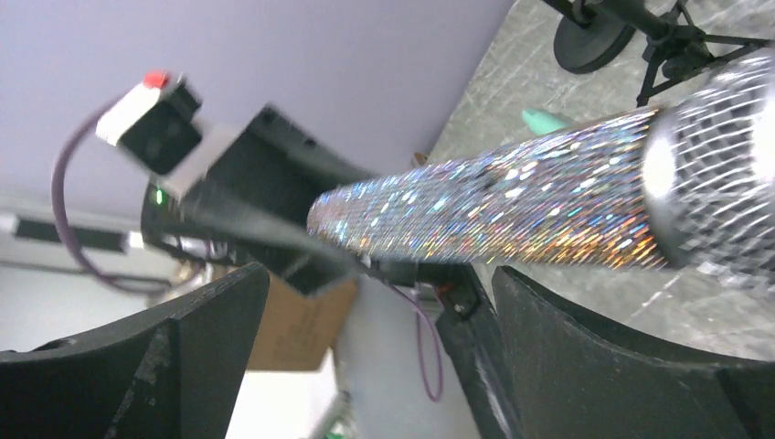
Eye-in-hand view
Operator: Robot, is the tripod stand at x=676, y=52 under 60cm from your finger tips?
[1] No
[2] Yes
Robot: 2
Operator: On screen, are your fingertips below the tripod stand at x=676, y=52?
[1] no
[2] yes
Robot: 2
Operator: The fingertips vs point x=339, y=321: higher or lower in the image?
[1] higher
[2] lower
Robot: 1
